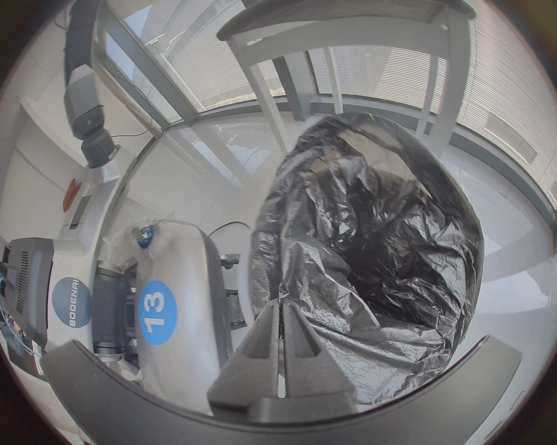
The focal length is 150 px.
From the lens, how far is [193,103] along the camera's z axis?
45.80 inches

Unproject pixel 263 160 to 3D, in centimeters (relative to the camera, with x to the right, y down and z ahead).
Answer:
(-5.7, -25.6, 59.0)

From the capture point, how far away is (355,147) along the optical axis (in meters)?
0.14

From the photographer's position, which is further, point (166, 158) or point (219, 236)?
point (166, 158)

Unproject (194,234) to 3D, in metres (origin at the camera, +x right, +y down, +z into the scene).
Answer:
(-0.147, 0.021, 0.245)

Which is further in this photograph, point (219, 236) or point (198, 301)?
point (219, 236)

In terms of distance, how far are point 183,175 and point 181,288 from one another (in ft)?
2.99

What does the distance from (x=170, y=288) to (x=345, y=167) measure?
0.898 feet

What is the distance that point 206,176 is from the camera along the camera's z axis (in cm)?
71.4

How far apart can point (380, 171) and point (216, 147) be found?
92.8 cm

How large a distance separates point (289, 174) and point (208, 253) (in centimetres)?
18.5

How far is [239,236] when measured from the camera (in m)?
0.47

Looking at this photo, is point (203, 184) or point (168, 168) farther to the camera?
point (168, 168)

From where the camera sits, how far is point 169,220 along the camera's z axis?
0.27m

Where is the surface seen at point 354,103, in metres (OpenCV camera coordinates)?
(0.330, -0.506, 0.486)

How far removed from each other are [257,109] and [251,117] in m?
0.07

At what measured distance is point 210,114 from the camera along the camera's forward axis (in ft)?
3.60

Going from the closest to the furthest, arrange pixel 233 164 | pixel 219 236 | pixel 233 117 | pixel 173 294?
1. pixel 173 294
2. pixel 219 236
3. pixel 233 164
4. pixel 233 117

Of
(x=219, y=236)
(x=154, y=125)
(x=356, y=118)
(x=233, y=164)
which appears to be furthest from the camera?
(x=154, y=125)

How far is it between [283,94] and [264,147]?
1.323 ft

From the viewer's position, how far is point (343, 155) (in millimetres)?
141

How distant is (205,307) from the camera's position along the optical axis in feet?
0.59

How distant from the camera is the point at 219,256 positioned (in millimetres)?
273
